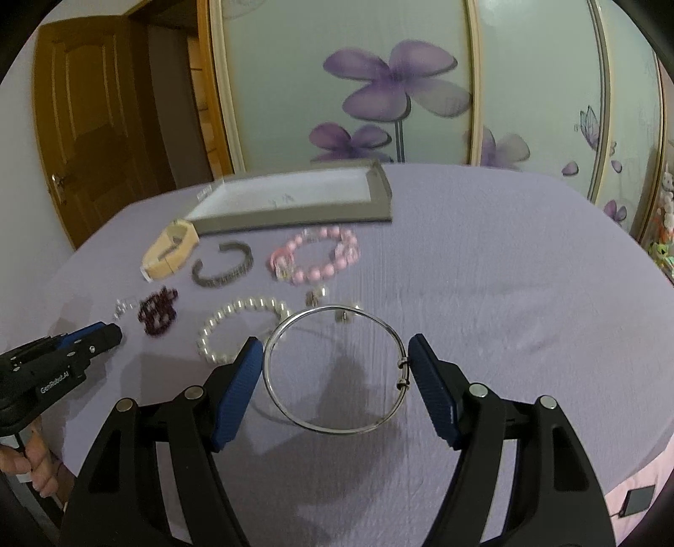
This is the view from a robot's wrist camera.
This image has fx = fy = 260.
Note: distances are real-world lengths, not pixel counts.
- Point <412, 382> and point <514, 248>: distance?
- 7.9 inches
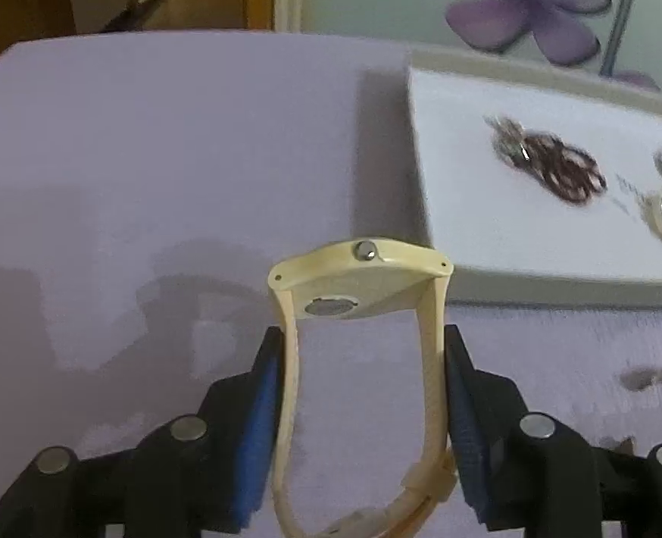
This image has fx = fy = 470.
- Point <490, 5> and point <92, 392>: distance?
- 28.3 inches
